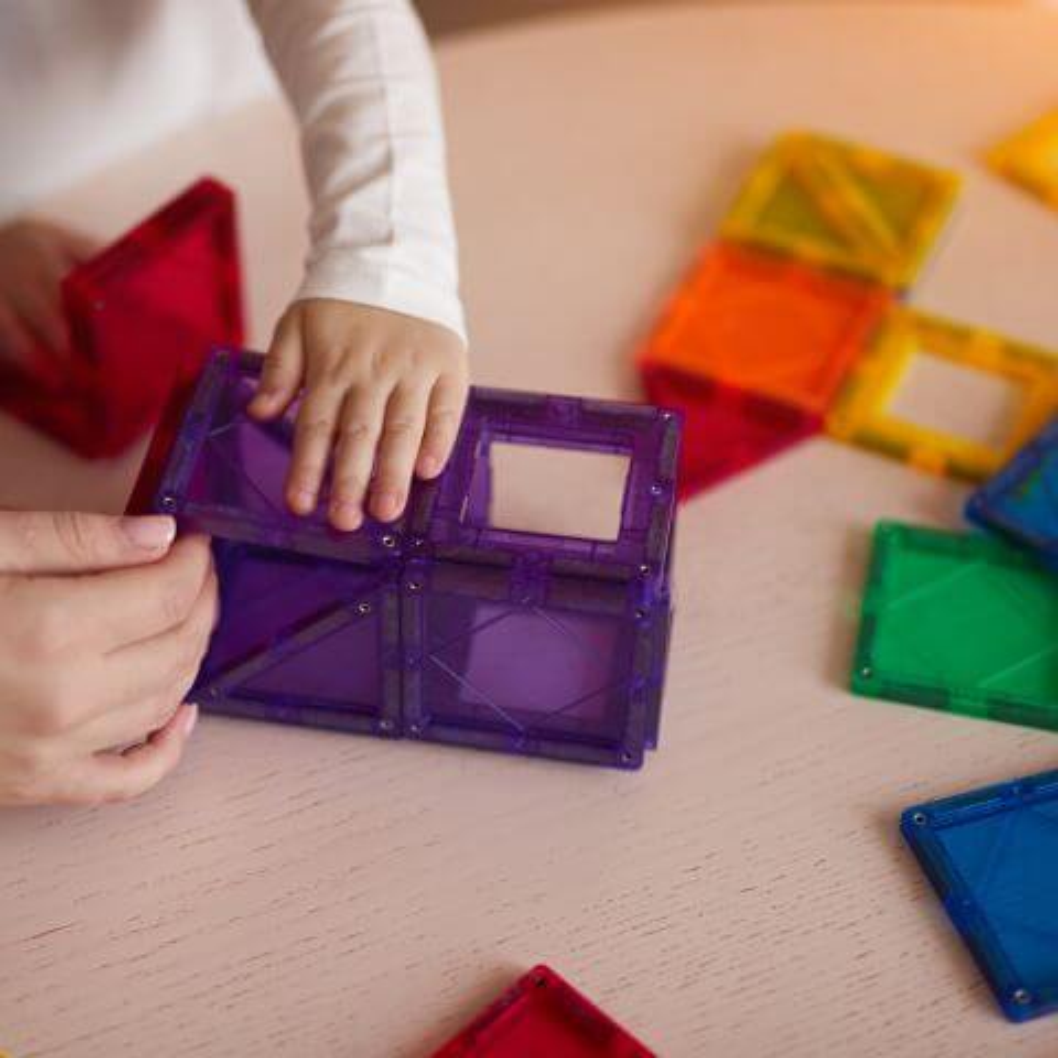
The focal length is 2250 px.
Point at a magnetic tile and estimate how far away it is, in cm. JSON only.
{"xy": [532, 662], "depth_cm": 64.7}
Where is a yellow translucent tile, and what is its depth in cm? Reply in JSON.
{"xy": [843, 208], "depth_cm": 80.3}
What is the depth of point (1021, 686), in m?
0.662
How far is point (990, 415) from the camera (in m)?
0.743
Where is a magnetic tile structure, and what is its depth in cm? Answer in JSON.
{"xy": [435, 585], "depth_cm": 61.7}
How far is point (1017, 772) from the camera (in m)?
0.646
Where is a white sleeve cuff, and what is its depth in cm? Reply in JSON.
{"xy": [380, 289], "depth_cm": 69.1}
